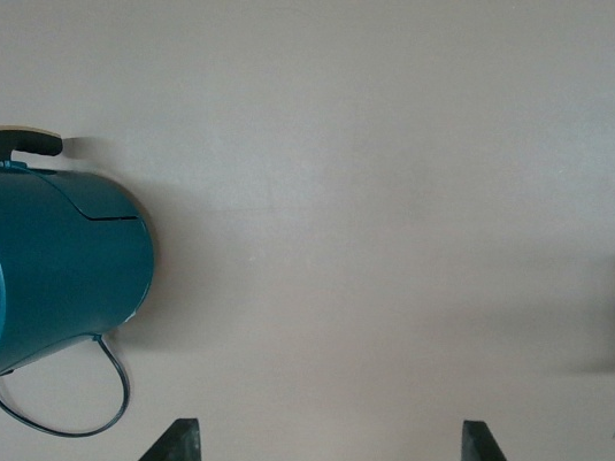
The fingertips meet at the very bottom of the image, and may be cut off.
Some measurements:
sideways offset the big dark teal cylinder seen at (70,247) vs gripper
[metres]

left: 0.30 metres

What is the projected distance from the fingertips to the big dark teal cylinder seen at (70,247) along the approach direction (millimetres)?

322 millimetres

